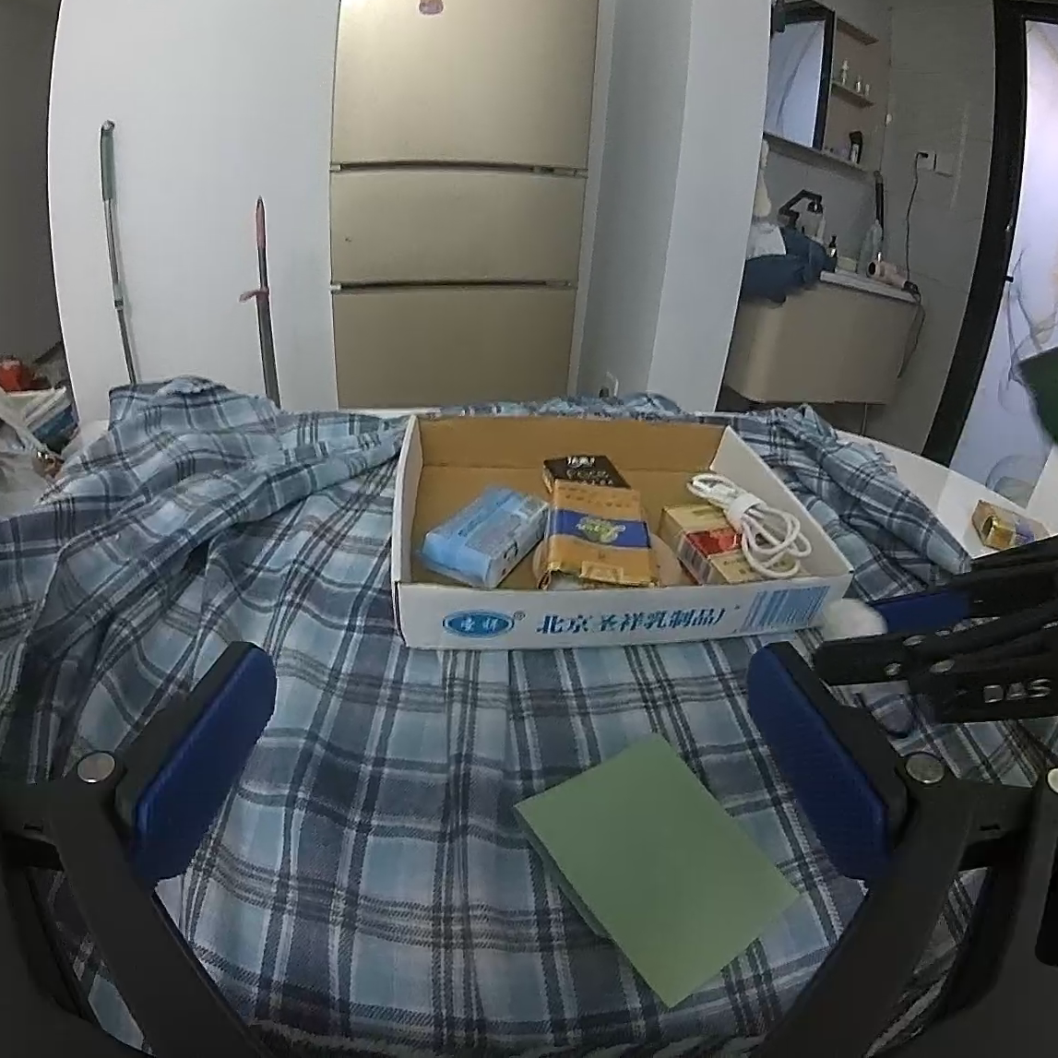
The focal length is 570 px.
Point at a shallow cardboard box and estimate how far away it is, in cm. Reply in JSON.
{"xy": [606, 621], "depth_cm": 25.5}
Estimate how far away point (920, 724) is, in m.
0.22
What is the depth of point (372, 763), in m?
0.20
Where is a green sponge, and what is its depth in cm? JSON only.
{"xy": [657, 870], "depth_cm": 16.0}
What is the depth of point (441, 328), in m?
1.16
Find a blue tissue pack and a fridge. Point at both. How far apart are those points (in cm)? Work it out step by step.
Blue tissue pack: at (481, 538), depth ≈ 29.8 cm
Fridge: at (463, 136), depth ≈ 96.0 cm
Offset in the image plane ≈ 70.6 cm
Depth offset = 96.0 - 29.8 = 66.2 cm
Distance = √(offset in the image plane² + depth offset²) = √(70.6² + 66.2²) = 96.8 cm
